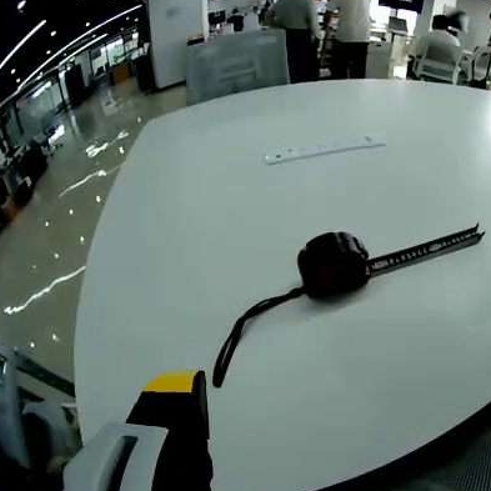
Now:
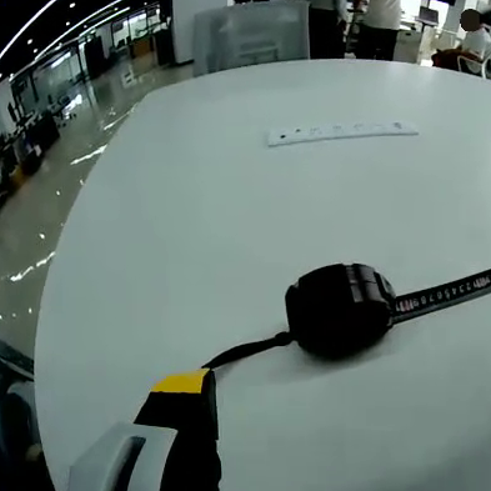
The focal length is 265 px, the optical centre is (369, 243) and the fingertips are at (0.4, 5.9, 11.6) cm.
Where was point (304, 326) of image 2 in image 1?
[312, 276]
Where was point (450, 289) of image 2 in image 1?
[410, 252]
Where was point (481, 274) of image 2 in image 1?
[435, 241]
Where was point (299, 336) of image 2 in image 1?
[307, 289]
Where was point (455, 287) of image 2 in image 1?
[414, 251]
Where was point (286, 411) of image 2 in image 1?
[300, 343]
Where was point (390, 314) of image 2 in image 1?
[366, 265]
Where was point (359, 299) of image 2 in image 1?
[344, 250]
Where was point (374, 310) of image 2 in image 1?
[353, 258]
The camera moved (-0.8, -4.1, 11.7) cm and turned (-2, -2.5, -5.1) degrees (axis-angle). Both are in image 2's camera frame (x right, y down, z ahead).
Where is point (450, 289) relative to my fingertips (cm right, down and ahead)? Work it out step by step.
In image 1: (410, 252)
Lens distortion: small
Corrected for the turn = (410, 252) rotated by (2, 2.5, 5.1) degrees = (421, 247)
Disparity in y = 247 - 289 = -42 px
Pixels from centre = 247 - 243 = 4 px
Depth = (focal length · move down - pixels from centre · move ahead) / disparity = (265 · (-4.1) - 4 · 11.7) / (-42) = (-1086.5 - 46.8) / (-42) = -1133.3 / (-42) = 27.0 cm
Right of the camera ≈ 8.6 cm
Down from the camera ≈ 4.9 cm
Offset = (right, down, depth) - fingertips = (8.6, 4.9, 27.0) - (0.4, 5.9, 11.6) = (8.2, -1.0, 15.4) cm
Between the fingers? no
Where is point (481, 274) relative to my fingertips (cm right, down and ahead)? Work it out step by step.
In image 1: (435, 241)
Lens distortion: small
Corrected for the turn = (435, 241) rotated by (2, 2.5, 5.1) degrees = (448, 238)
Disparity in y = 238 - 274 = -36 px
Pixels from centre = 238 - 243 = -5 px
Depth = (focal length · move down - pixels from centre · move ahead) / disparity = (265 · (-4.1) - (-5) · 11.7) / (-36) = (-1086.5 - (-58.5)) / (-36) = -1028 / (-36) = 28.6 cm
Right of the camera ≈ 12.9 cm
Down from the camera ≈ 3.6 cm
Offset = (right, down, depth) - fingertips = (12.9, 3.6, 28.6) - (0.4, 5.9, 11.6) = (12.5, -2.3, 17.0) cm
Between the fingers? no
